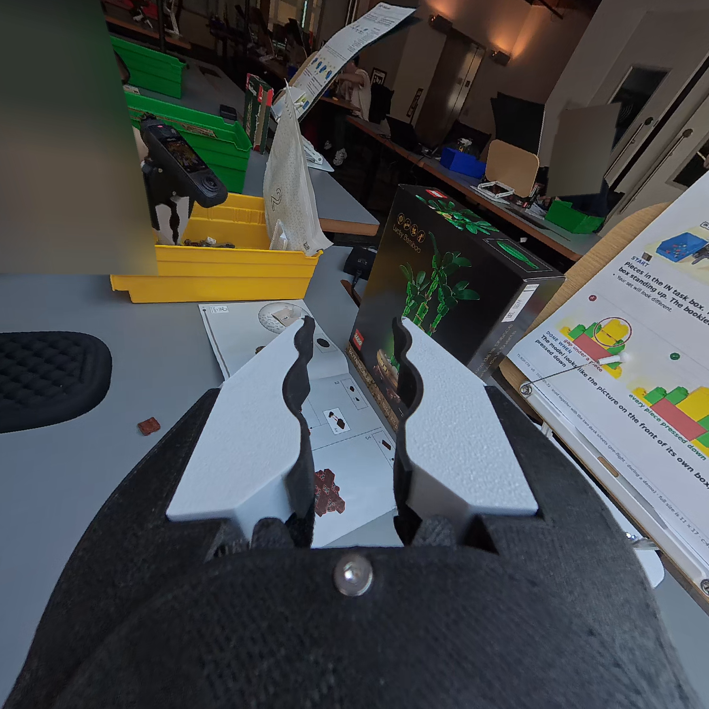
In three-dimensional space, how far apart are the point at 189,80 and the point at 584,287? 199.2cm.
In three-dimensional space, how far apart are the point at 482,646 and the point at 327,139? 465.8cm.
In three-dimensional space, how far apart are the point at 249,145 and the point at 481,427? 78.9cm.
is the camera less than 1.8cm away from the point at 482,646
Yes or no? No.
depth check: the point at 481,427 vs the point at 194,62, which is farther The point at 194,62.
